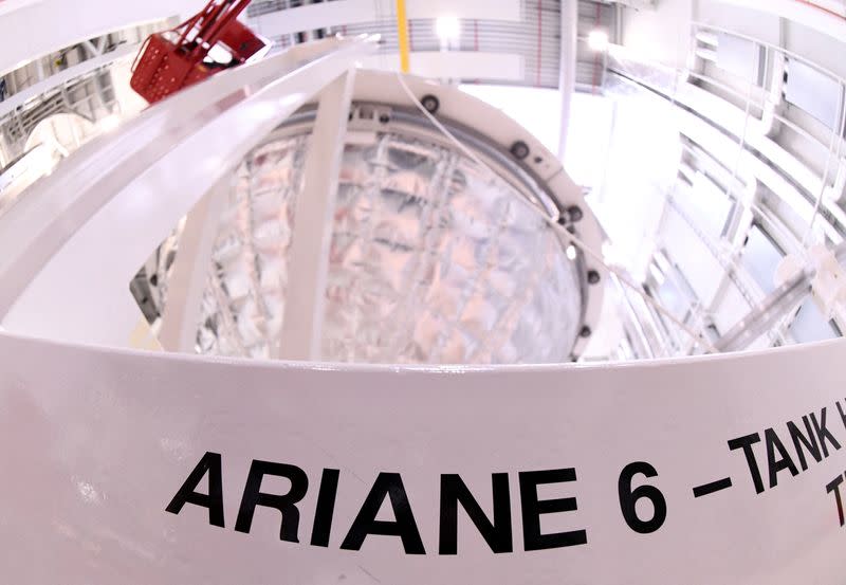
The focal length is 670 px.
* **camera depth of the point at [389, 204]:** 581.4 cm
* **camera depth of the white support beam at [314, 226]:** 471.5 cm
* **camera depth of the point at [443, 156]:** 573.6 cm
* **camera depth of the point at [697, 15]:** 603.7 cm
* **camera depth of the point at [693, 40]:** 613.6 cm
